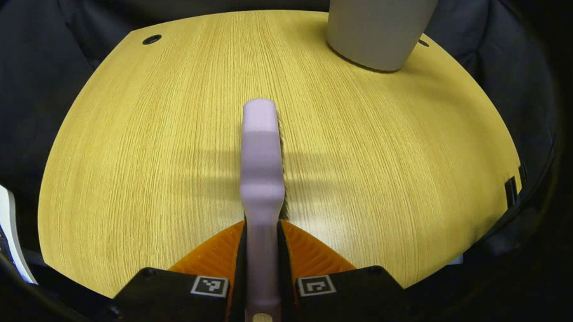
Work out how far the point at (x=340, y=251) is from the camera's viewpoint. Answer: 0.163 metres
In terms of distance from the camera, does the point at (x=279, y=228) exceed the point at (x=245, y=74)? Answer: no
For this image, determine the depth of the point at (x=396, y=215). Answer: 0.180 metres
Is the point at (x=173, y=7) nearer to the camera than the point at (x=253, y=186), or the other way round? Answer: the point at (x=253, y=186)
Tell me if the point at (x=253, y=110) is beyond 0.3 metres from the camera. Answer: no
